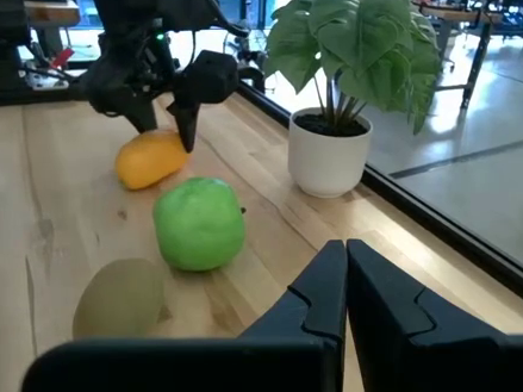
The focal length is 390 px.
(1) If a robot told to pick up whichever of the small orange-yellow fruit near <153, 155> or the potted plant is on the right grabbed the wrong one, which did it grab?
Solution: The small orange-yellow fruit
(2) If this photo were mirrored left-to-right, would the potted plant appear on the right or left of the green ball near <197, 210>?
Solution: Left
(3) Which of the potted plant or the small orange-yellow fruit near <153, 155> sits with a smaller gap to the image's upper border?
Solution: The potted plant
